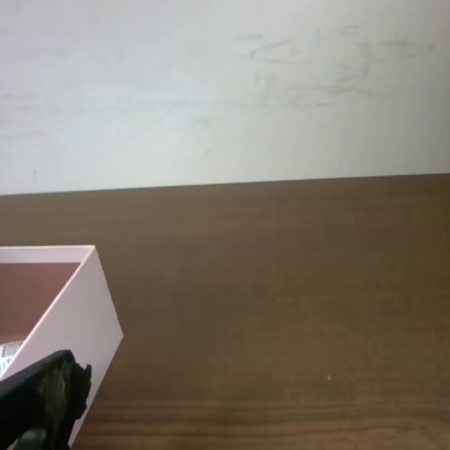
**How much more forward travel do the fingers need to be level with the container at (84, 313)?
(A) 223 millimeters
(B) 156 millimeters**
B

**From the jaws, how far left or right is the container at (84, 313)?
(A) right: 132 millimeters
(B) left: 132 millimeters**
B

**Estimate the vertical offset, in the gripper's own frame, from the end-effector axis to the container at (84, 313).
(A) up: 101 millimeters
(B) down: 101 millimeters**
B

